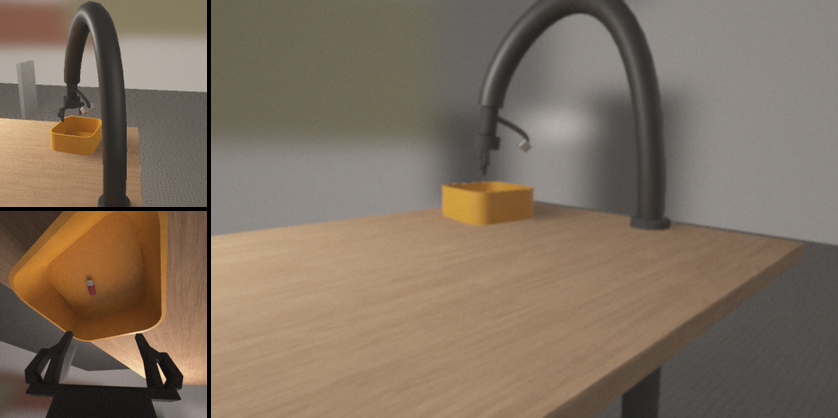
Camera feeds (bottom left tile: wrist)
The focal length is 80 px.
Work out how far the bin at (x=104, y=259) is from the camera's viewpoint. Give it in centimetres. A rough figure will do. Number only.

14

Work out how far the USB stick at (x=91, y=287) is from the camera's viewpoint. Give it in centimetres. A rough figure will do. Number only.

17

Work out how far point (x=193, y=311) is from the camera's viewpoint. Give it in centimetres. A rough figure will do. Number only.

20

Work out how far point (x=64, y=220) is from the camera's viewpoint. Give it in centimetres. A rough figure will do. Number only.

6

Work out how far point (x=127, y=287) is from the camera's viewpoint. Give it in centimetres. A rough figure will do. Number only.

17

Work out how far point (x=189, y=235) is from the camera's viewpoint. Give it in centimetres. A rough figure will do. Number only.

11

